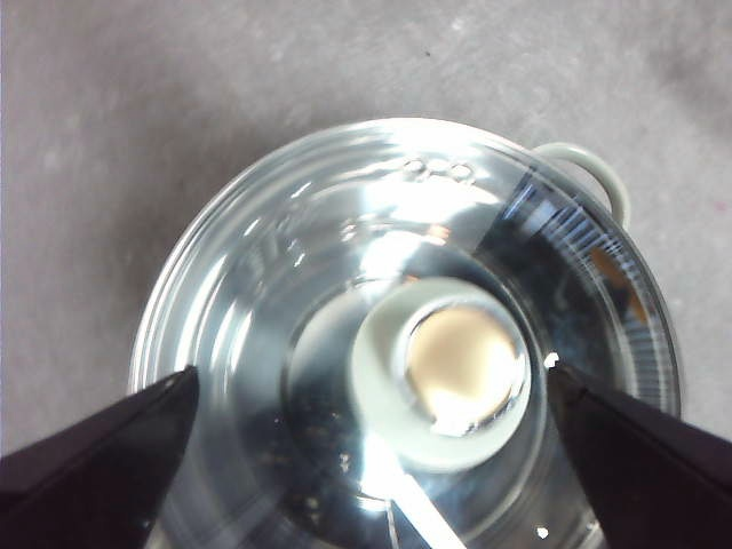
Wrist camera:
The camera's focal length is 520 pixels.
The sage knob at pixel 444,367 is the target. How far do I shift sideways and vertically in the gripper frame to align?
right by 0.024m, down by 0.020m
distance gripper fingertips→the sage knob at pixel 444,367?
about 0.051m
